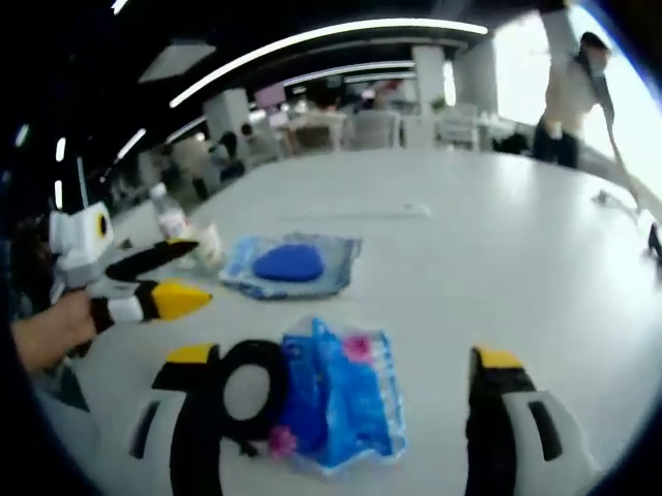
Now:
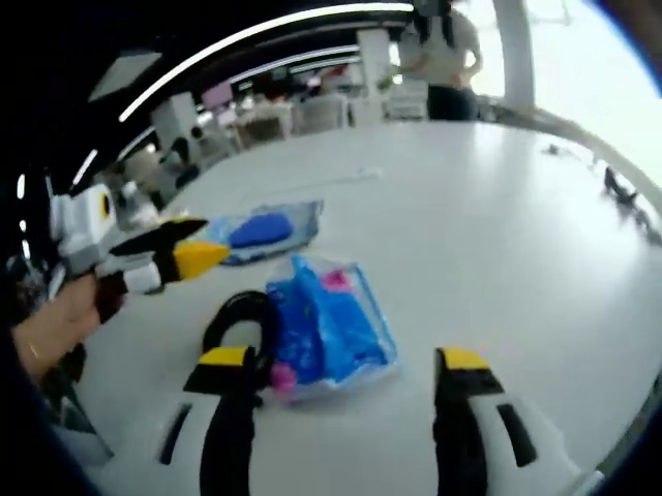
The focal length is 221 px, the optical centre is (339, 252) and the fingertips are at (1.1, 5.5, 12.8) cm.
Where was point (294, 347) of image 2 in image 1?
[300, 411]
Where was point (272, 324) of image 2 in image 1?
[281, 383]
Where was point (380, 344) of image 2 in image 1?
[388, 427]
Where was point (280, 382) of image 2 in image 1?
[279, 445]
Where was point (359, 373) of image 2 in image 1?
[359, 459]
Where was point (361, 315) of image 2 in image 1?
[376, 393]
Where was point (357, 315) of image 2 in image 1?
[371, 393]
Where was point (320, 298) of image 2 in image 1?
[334, 370]
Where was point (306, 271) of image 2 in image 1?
[326, 336]
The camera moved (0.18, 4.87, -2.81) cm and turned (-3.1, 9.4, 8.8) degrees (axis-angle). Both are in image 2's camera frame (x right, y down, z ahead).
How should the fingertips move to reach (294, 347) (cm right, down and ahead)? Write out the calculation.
Same point in image 1: (300, 411)
Lens distortion: too large to triangulate
Depth ≈ 17.3 cm
Right of the camera ≈ -3.9 cm
Down from the camera ≈ 8.1 cm
From the fingertips = (right, down, depth) - fingertips = (-3.9, 8.1, 17.3) - (1.1, 5.5, 12.8) = (-5.0, 2.6, 4.5) cm
If I closed now, would that point be between the fingertips? no
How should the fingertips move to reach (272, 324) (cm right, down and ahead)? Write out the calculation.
Same point in image 1: (281, 383)
Lens distortion: too large to triangulate
Depth ≈ 19.5 cm
Right of the camera ≈ -6.4 cm
Down from the camera ≈ 6.9 cm
From the fingertips = (right, down, depth) - fingertips = (-6.4, 6.9, 19.5) - (1.1, 5.5, 12.8) = (-7.5, 1.4, 6.7) cm
If I closed now, would that point be between the fingertips? no
